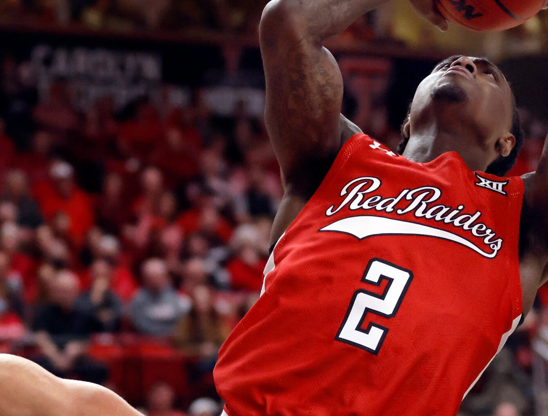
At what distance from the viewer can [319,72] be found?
8.76ft

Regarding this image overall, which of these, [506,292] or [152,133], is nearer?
[506,292]

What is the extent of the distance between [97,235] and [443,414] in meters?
8.28

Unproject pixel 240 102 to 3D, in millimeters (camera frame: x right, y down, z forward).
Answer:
(-411, -1289, 14791)

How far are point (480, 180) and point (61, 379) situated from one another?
40.8 inches

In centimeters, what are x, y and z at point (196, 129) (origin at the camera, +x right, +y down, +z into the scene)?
(-90, -90, 1397)

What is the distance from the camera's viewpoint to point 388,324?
8.28 feet

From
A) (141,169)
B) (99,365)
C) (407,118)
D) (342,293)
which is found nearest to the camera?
(342,293)

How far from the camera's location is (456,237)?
2.64m

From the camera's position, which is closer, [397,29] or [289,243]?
[289,243]

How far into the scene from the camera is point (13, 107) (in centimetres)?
1351

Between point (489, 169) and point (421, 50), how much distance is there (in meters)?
13.4

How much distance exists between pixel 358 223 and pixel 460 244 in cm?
23

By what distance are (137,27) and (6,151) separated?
3.15 meters

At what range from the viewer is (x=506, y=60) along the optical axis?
55.6ft

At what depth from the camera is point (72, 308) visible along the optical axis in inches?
364

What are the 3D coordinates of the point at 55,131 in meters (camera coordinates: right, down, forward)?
(-2.42, -0.85, 13.37)

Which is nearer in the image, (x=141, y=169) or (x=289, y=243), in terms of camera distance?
(x=289, y=243)

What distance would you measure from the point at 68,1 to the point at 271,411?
14314 mm

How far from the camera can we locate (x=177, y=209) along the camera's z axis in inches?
500

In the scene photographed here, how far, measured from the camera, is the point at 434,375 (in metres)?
2.52

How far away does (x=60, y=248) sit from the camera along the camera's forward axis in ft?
32.7

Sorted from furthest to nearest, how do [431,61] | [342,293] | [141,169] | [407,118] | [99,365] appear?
[431,61]
[141,169]
[99,365]
[407,118]
[342,293]
